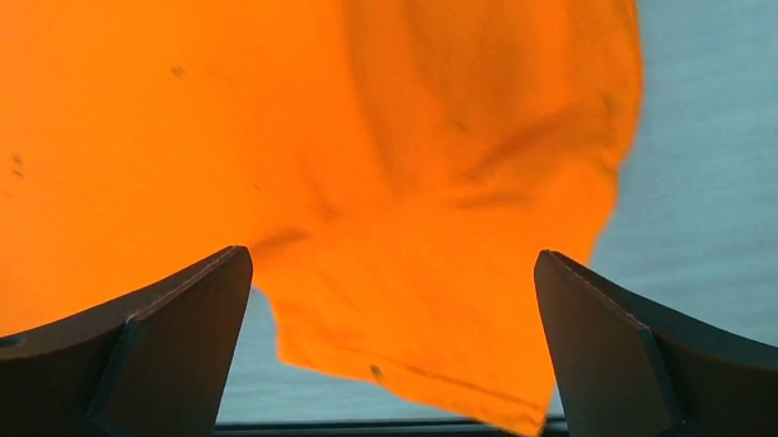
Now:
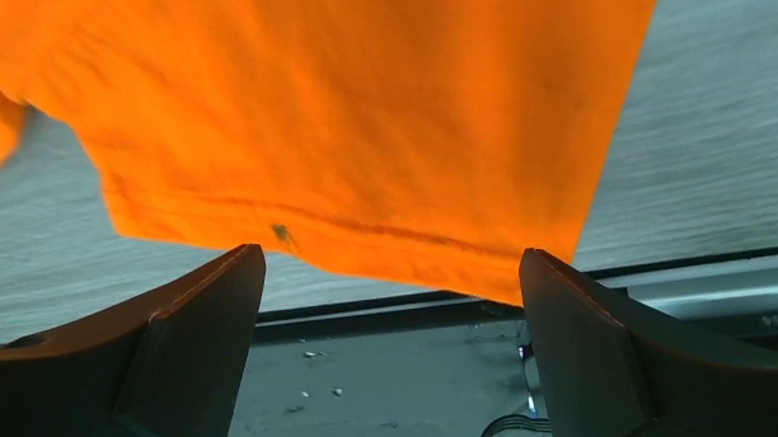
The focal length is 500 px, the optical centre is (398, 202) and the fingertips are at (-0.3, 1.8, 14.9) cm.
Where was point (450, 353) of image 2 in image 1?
out of view
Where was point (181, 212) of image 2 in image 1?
[318, 351]
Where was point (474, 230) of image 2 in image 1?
[491, 381]
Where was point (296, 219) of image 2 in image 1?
[386, 363]
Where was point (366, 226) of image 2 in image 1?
[427, 373]
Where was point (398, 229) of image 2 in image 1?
[446, 377]
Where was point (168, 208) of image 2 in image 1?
[311, 348]
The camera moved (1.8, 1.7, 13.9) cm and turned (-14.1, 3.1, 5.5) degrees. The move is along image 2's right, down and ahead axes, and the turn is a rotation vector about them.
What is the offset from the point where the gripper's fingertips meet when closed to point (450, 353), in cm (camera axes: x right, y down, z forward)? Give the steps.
Match in image 1: out of view, so can't triangulate
Depth ≈ 20.8 cm
Right of the camera = (x - centre x) × depth / focal length = (450 - 398) × 20.8 / 500 = 2.2 cm
Down from the camera = (y - centre y) × depth / focal length = (353 - 202) × 20.8 / 500 = 6.3 cm
From the fingertips = (right, down, depth) - fingertips = (2.2, 6.3, 20.8) - (-0.3, 1.8, 14.9) = (2.5, 4.5, 5.9) cm
Between the fingers? no
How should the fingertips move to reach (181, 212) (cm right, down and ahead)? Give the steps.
Match in image 1: (318, 351)
Lens distortion: small
Without the rotation = (318, 351) rotated by (14.1, -3.1, -5.5) degrees = (302, 233)
Shift in x = 302 - 181 = 121 px
Pixels from centre = 302 - 398 = -96 px
Depth = (focal length × move right - pixels from centre × move ahead) / shift = (500 × 1.8 - (-96) × 13.9) / 121 = (900 - (-1334.4)) / 121 = 2234.4 / 121 = 18.5 cm
Right of the camera = (x - centre x) × depth / focal length = (181 - 398) × 18.5 / 500 = -8.0 cm
Down from the camera = (y - centre y) × depth / focal length = (212 - 202) × 18.5 / 500 = 0.4 cm
From the fingertips = (right, down, depth) - fingertips = (-8.0, 0.4, 18.5) - (-0.3, 1.8, 14.9) = (-7.7, -1.4, 3.6) cm
Between the fingers? no
